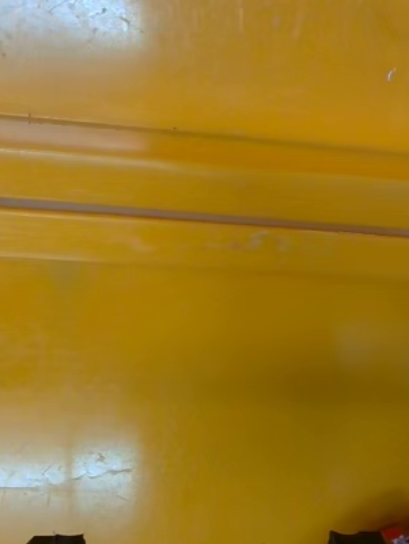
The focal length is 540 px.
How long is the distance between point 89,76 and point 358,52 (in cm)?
10.5

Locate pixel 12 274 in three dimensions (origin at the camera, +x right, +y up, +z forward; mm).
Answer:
(-81, -1, 227)

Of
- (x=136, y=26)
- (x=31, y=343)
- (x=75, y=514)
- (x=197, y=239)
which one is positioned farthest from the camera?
(x=75, y=514)

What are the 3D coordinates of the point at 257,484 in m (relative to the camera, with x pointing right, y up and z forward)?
(0.027, -0.110, 0.268)

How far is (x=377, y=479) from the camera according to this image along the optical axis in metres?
0.273

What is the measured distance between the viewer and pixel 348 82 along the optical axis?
0.703 ft

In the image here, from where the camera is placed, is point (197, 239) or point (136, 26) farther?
point (136, 26)

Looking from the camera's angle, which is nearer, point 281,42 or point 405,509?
point 281,42

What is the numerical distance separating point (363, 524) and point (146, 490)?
120 mm

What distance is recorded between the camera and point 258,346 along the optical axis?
0.804 ft

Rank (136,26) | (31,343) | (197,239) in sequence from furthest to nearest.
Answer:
1. (31,343)
2. (136,26)
3. (197,239)

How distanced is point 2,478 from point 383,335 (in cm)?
19.7

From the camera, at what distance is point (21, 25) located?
20.1 centimetres

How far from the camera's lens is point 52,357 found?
24.0 cm

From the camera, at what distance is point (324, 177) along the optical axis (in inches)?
6.34

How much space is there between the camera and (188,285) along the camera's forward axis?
0.768 feet

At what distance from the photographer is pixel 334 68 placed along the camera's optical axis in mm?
212

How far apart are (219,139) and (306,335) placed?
0.097 metres

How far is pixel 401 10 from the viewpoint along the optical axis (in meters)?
0.208

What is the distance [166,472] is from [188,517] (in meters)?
0.031

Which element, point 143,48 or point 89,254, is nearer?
point 89,254

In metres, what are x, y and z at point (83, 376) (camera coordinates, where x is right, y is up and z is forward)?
(-0.055, -0.048, 0.244)
